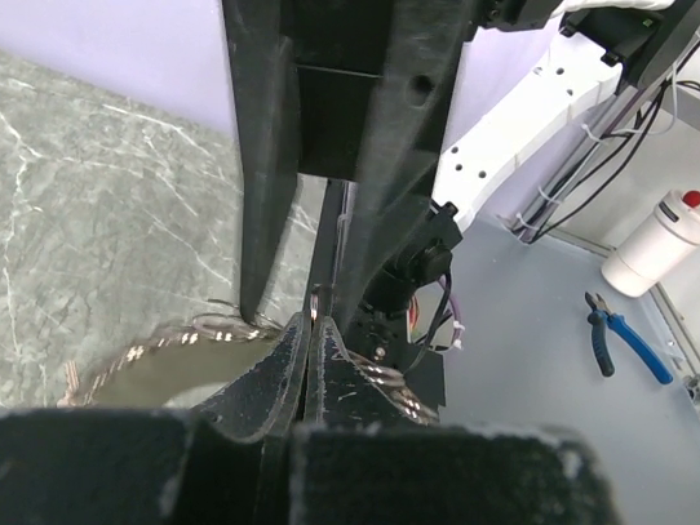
How far away from the viewer does point (576, 137) sit?
Answer:
726mm.
How much farther into the scene does point (553, 225) lie than point (571, 414)?
Answer:
204mm.
Range to point (231, 188)?
Answer:
622mm.
